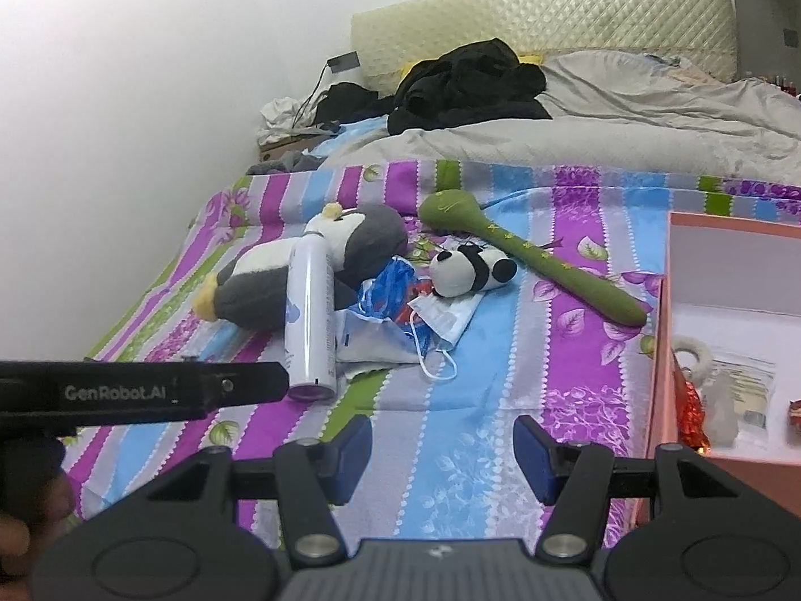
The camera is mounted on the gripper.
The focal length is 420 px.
Looking from the camera, where would a wedge on the long green plush located at <446, 209> stop it from drifting sideways into the white spray can located at <310, 275>, left or right?
=> Left
To avoid crossing, the arm entering from the image's right edge should take which object, the white spray can located at <310, 275> or the small panda plush located at <471, 268>?
=> The small panda plush
